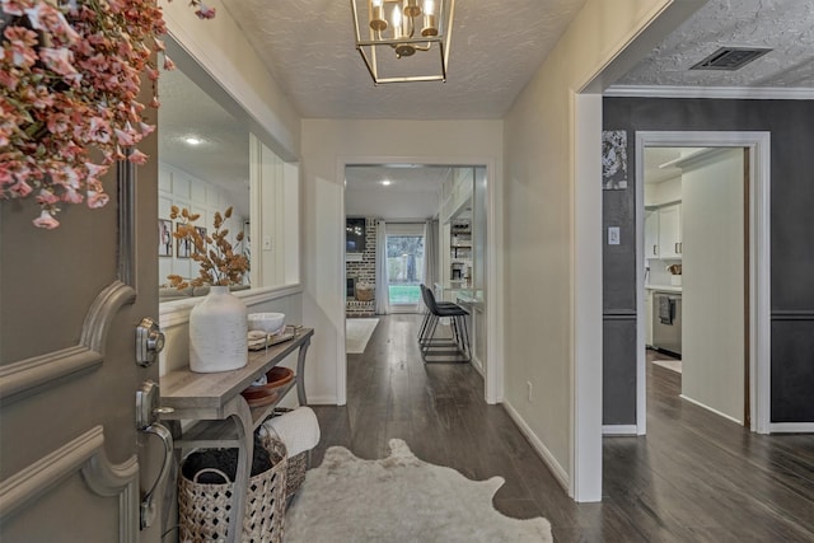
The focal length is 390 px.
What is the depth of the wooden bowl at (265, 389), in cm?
164.7
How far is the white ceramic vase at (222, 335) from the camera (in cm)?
134.4
